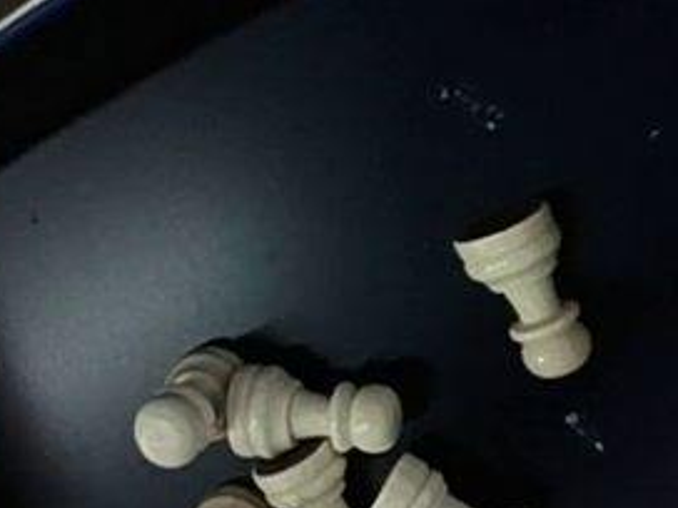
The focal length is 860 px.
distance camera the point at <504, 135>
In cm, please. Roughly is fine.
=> 14 centimeters
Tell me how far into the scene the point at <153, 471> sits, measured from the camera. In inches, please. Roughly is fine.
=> 6 inches
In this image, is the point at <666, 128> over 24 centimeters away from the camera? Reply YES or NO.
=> NO
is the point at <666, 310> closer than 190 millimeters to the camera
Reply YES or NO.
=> YES
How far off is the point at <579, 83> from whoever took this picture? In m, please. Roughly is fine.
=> 0.14 meters
